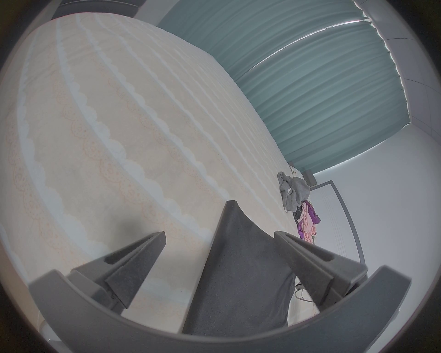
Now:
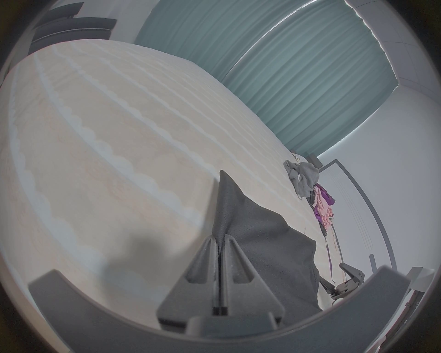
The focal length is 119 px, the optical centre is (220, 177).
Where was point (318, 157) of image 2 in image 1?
[314, 175]
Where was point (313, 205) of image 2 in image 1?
[297, 220]
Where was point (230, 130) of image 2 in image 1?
[231, 132]
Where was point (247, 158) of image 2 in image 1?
[240, 163]
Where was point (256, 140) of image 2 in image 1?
[254, 147]
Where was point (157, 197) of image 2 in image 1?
[142, 185]
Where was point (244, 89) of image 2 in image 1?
[256, 94]
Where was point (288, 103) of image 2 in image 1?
[296, 116]
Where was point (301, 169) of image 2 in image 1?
[293, 183]
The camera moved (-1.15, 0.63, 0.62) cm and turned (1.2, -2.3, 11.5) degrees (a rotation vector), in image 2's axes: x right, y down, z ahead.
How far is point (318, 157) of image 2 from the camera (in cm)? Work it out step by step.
Match in image 1: (314, 175)
Lens distortion: too large to triangulate
Estimated depth ≈ 145.8 cm
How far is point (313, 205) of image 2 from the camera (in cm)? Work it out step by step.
Match in image 1: (297, 220)
Lens distortion: too large to triangulate
Estimated depth ≈ 54.5 cm
